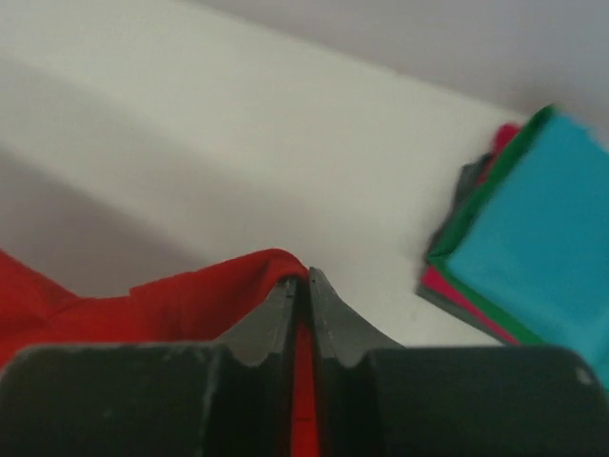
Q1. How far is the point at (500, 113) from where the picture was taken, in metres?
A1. 0.483m

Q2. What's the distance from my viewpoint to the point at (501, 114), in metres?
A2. 0.482m

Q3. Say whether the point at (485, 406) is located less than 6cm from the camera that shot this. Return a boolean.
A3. true

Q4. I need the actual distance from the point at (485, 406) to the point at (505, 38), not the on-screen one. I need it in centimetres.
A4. 46.2cm

